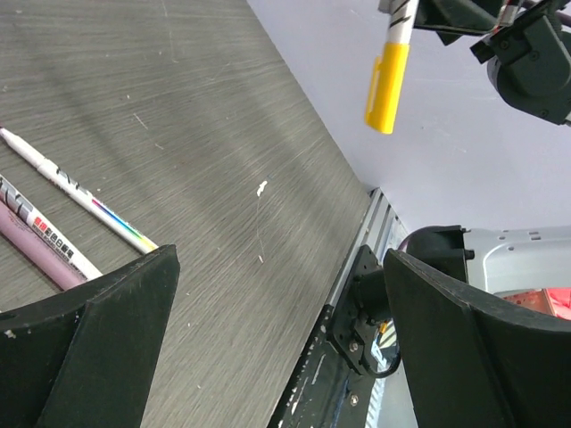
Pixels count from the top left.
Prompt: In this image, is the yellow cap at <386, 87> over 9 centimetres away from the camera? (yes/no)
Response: Yes

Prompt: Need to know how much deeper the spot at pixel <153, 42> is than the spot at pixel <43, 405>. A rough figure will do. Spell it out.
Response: Thirty centimetres

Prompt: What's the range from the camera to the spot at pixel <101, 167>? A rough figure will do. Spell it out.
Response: Twenty-six centimetres

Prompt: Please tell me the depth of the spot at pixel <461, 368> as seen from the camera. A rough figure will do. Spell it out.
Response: Eight centimetres

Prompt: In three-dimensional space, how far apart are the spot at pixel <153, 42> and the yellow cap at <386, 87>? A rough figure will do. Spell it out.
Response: Thirty centimetres

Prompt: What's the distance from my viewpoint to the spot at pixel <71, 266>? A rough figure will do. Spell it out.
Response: Twenty-one centimetres

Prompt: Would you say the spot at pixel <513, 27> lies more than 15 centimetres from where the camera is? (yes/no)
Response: Yes

